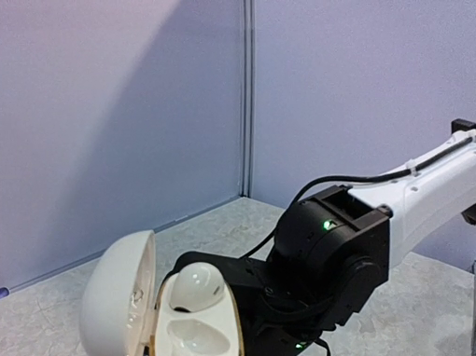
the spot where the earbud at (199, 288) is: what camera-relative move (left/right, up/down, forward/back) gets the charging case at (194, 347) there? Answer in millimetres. Right by 1mm, up by 12mm, forward by 12mm
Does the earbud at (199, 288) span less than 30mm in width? Yes
